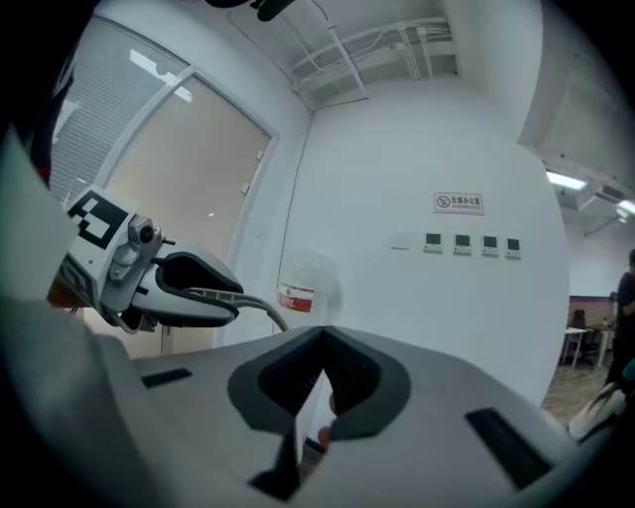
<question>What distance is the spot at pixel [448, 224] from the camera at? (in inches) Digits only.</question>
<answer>21.3</answer>
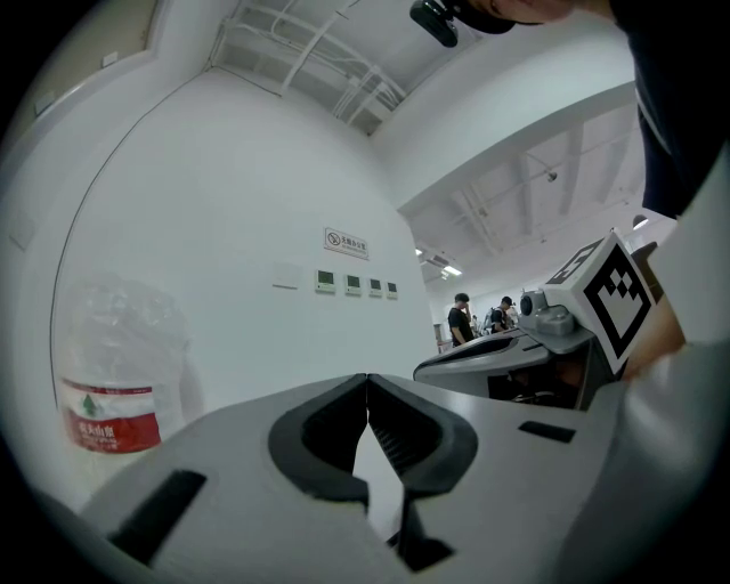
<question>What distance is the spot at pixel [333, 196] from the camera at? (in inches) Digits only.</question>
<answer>32.3</answer>
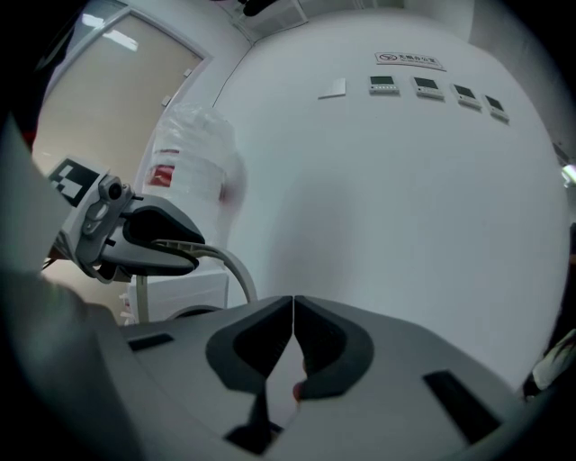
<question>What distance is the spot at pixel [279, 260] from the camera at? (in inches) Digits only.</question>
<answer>12.5</answer>
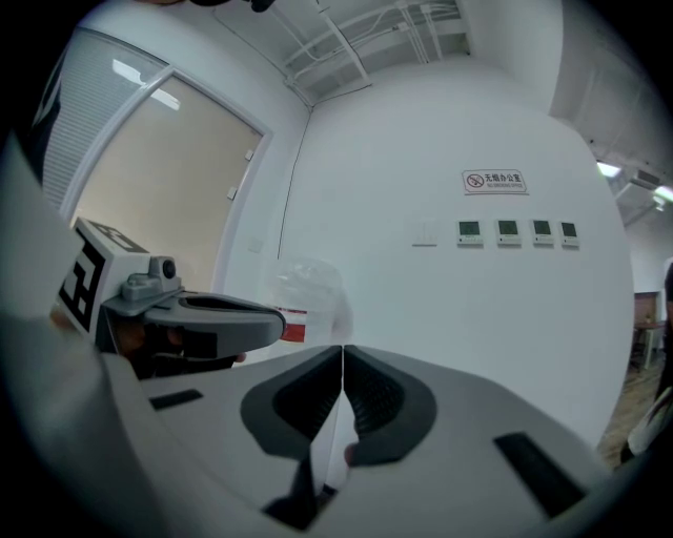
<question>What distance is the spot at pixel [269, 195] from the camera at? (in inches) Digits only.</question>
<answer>39.1</answer>
